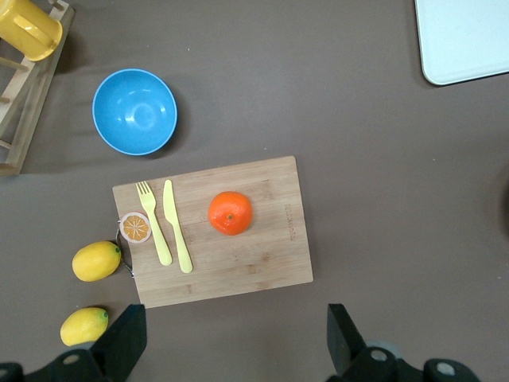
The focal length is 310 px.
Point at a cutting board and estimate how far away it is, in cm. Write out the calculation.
Pixel: (266, 258)
Edges: (129, 246), (304, 218)
Span in pixels = √((304 - 129)² + (246 - 218)²) = 177 px
Real span ≈ 32.4 cm
Depth = focal length × real span / span in pixels = 310 × 32.4 / 177 = 56.7 cm
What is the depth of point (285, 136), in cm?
54.9
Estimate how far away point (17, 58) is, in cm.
52.6
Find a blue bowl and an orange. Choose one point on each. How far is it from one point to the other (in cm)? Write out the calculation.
Blue bowl: pixel (133, 105), depth ≈ 52.3 cm
Orange: pixel (231, 210), depth ≈ 49.9 cm
Offset in the image plane ≈ 24.5 cm
Depth offset = 52.3 - 49.9 = 2.4 cm
Distance = √(offset in the image plane² + depth offset²) = √(24.5² + 2.4²) = 24.6 cm
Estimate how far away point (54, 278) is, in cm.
58.5
